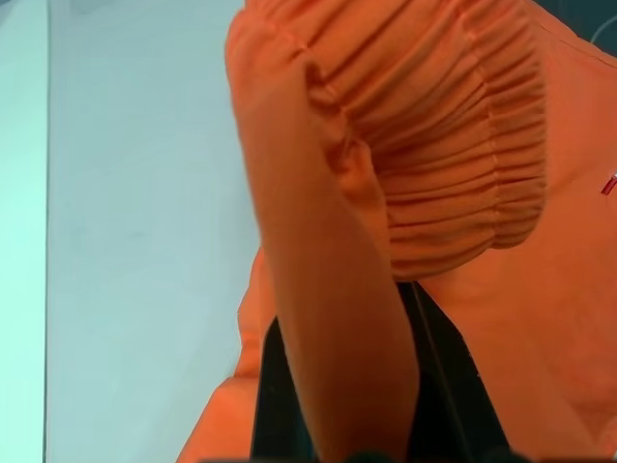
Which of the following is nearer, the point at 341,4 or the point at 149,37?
the point at 341,4

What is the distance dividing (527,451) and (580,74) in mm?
185

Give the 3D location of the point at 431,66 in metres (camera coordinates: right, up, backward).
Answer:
(0.019, 0.026, -0.063)

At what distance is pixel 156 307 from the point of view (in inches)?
10.72

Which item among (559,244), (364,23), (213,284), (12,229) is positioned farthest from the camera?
(12,229)

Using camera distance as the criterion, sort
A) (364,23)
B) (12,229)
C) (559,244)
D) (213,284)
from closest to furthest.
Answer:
(364,23) < (559,244) < (213,284) < (12,229)

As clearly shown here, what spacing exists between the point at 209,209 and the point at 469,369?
0.247 meters

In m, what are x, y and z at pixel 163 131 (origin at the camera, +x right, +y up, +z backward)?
(-0.124, 0.086, -0.346)

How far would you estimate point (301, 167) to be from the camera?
0.221ft

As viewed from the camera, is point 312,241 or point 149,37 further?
point 149,37

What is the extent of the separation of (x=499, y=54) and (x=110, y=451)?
0.283m

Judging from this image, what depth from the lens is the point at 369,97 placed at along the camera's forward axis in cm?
6.4

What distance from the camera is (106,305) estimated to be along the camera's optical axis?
0.288 m

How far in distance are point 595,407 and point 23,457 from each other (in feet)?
1.076

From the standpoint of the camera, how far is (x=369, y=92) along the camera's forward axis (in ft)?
0.211

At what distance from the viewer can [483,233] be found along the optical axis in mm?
73

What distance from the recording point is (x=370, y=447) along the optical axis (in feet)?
0.215

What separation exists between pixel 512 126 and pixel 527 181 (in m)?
0.010

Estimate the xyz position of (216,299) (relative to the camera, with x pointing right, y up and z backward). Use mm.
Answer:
(-58, -44, -259)

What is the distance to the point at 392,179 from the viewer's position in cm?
7.2

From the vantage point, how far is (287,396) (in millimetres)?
69

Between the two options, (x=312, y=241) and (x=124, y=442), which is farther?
(x=124, y=442)
